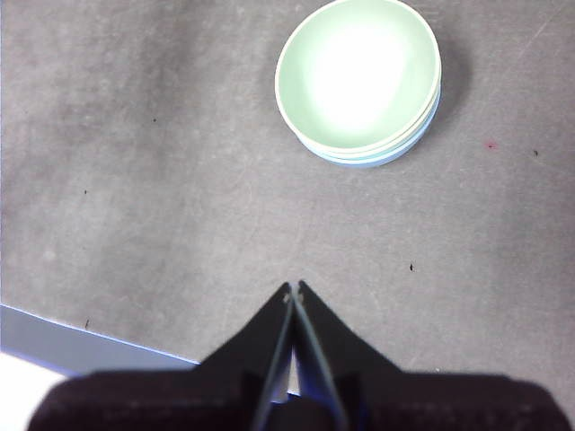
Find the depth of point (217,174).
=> About 45.5 cm.
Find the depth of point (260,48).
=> About 48.7 cm.
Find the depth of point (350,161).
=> About 35.1 cm.
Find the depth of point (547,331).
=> About 32.4 cm.
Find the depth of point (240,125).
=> About 46.4 cm.
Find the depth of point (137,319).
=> About 43.3 cm.
